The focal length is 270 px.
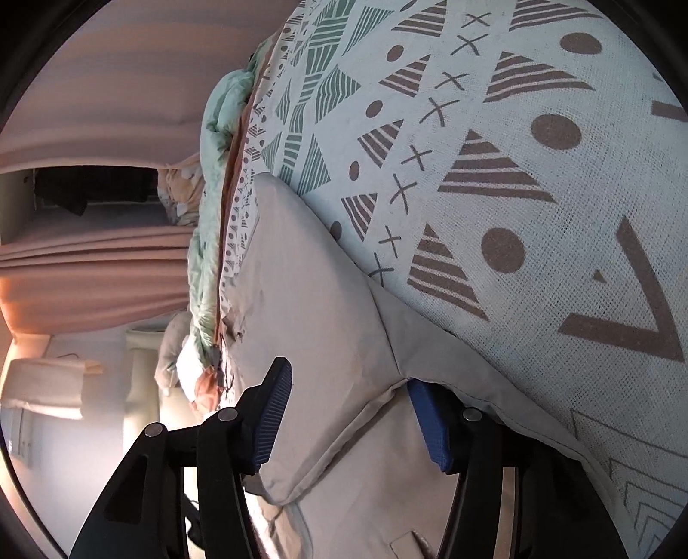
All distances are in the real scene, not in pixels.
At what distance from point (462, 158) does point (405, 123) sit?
0.045 metres

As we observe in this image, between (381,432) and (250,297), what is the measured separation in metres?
0.311

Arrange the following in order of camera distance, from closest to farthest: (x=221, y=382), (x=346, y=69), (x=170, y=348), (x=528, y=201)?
(x=528, y=201), (x=346, y=69), (x=221, y=382), (x=170, y=348)

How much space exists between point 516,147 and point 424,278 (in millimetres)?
67

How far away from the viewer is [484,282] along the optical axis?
85 millimetres

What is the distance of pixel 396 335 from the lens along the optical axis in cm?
12.0

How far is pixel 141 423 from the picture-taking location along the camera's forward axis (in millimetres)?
1094

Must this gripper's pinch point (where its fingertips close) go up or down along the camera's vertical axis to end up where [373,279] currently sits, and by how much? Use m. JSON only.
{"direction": "up", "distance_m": 0.046}

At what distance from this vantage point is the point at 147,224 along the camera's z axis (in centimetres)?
119.5

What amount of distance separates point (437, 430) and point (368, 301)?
8.1 centimetres

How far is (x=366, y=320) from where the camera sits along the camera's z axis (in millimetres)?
140

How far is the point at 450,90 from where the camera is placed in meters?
0.086

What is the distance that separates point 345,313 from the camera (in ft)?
0.513

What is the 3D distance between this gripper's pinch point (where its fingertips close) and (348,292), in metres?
0.047

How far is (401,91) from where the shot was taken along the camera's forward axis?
11.2 centimetres

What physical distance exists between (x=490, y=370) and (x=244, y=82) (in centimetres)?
104.7

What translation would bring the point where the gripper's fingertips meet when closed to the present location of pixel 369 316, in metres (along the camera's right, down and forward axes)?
(0.010, -0.027, 0.010)

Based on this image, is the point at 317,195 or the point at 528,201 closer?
the point at 528,201

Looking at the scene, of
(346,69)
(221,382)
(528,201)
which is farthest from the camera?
(221,382)

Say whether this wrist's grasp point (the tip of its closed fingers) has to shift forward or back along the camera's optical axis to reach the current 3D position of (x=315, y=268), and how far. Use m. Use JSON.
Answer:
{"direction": "forward", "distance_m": 0.060}

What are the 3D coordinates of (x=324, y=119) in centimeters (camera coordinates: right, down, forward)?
(-2.1, -15.6, 19.5)

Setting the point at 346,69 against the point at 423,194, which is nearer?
the point at 423,194

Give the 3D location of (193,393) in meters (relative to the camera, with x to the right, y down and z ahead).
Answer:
(-0.773, 0.481, 1.111)

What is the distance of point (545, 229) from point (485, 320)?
0.038m

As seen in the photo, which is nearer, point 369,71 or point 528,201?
point 528,201

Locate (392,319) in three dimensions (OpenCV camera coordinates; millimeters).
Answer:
(22, 10, 126)

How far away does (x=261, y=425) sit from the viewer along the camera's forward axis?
0.074m
